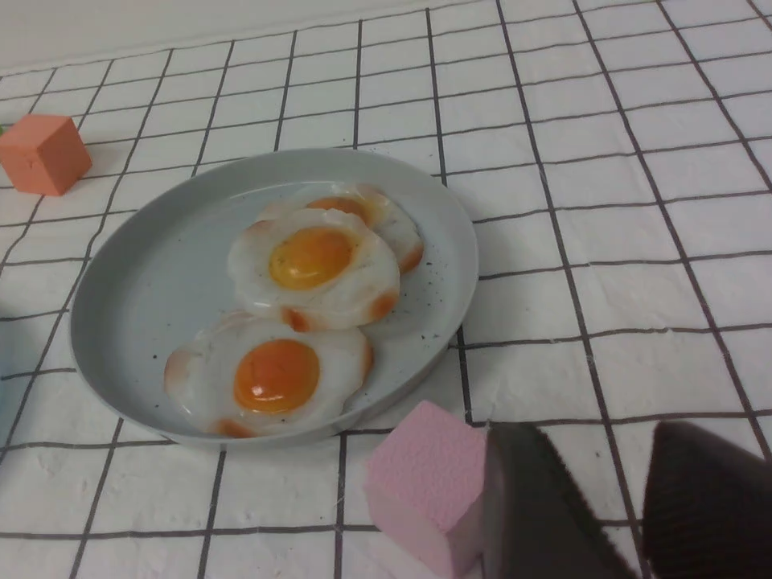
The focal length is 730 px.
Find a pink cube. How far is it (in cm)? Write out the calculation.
Position in the image: (425, 465)
Endpoints: (396, 543), (482, 433)
Span in pixels = √((482 - 396)² + (543 - 433)²) = 140 px
Actual span ≈ 4.7 cm
Depth = focal length · actual span / span in pixels = 730 · 4.7 / 140 = 24.5 cm
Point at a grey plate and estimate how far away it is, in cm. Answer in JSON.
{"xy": [153, 296], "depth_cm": 36.0}
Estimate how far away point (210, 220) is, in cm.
39.2
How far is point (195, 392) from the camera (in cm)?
30.4
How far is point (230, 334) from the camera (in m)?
0.322
